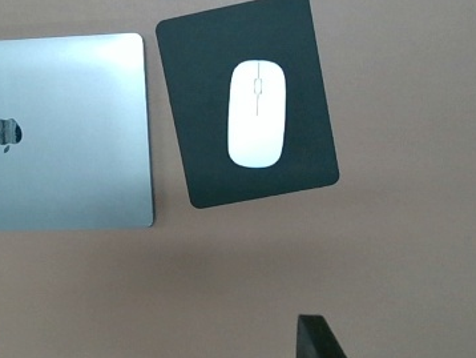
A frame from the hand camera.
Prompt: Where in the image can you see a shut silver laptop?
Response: [13, 131]

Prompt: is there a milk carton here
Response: No

